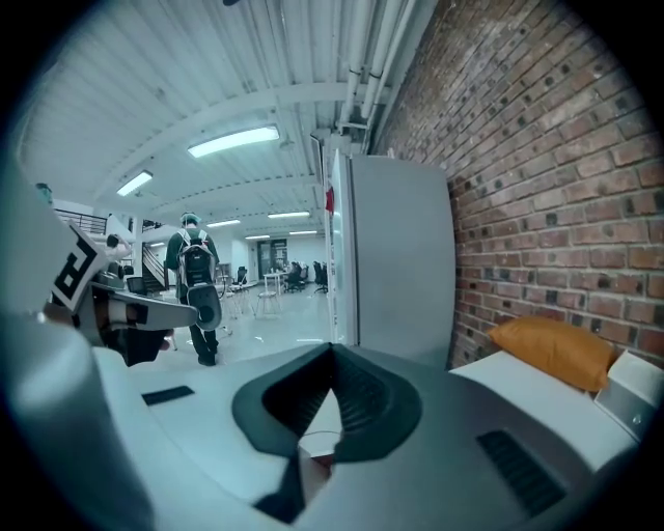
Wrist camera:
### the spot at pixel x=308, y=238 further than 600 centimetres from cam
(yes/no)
no

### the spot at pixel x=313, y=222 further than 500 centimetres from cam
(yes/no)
no

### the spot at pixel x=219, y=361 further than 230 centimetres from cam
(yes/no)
no

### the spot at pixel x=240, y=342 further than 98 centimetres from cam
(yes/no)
yes

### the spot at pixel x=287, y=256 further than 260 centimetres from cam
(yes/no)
yes

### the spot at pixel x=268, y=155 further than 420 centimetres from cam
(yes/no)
no

